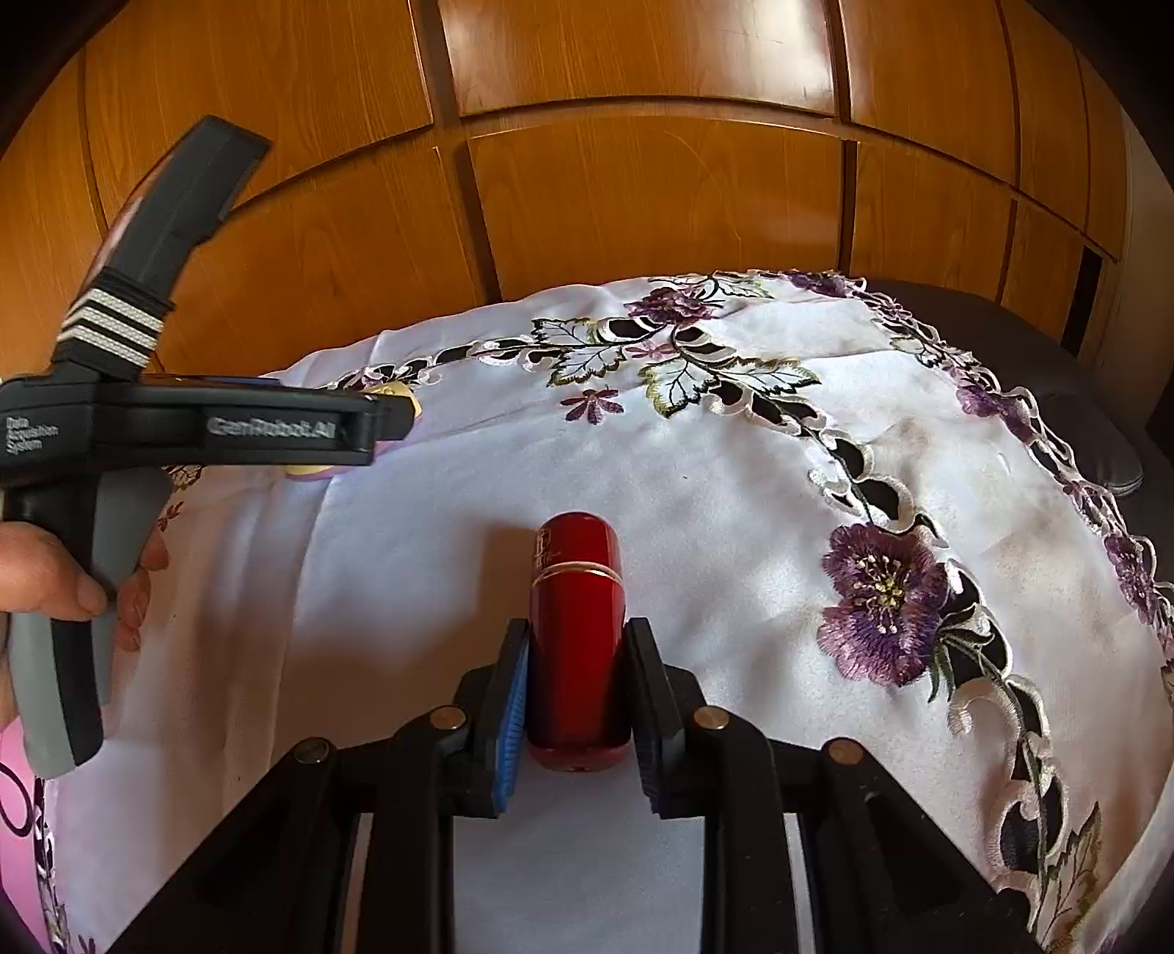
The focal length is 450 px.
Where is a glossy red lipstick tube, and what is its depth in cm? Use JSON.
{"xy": [577, 723], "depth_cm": 9.2}
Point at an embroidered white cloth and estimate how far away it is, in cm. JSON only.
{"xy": [332, 607], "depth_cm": 14.2}
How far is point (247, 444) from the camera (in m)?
0.09
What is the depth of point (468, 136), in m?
0.27
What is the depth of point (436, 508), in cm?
17.4
